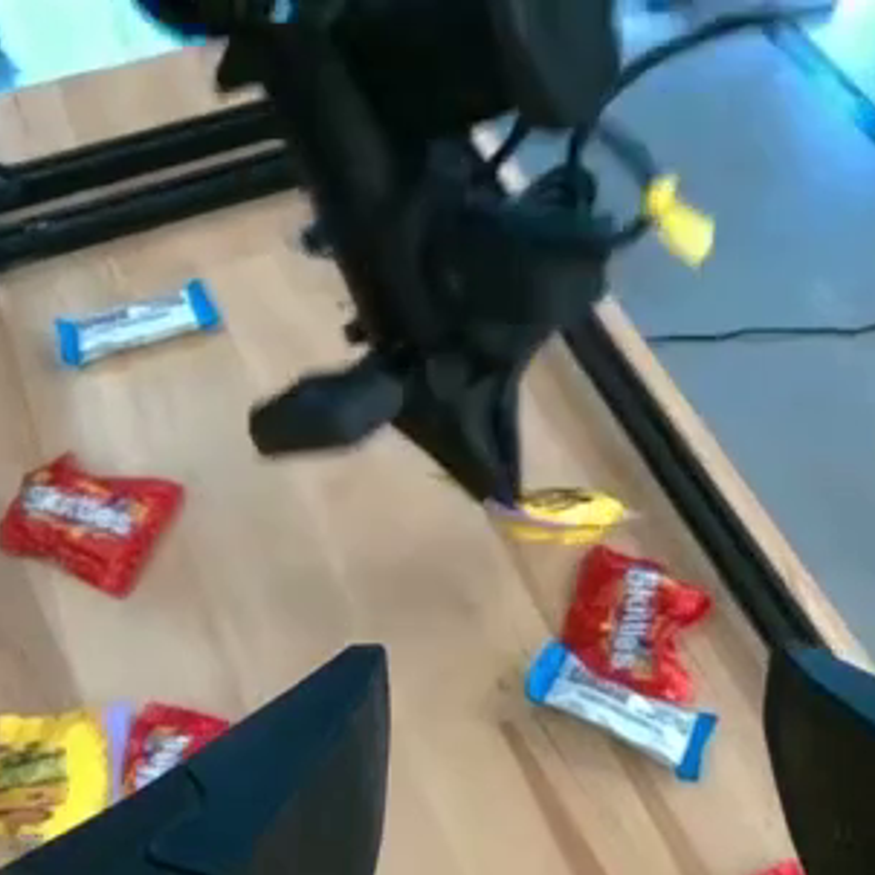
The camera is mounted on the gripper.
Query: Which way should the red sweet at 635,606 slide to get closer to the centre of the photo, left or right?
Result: left
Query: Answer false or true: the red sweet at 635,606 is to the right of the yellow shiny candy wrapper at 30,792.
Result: true
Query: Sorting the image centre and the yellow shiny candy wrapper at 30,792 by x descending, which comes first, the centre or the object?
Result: the centre
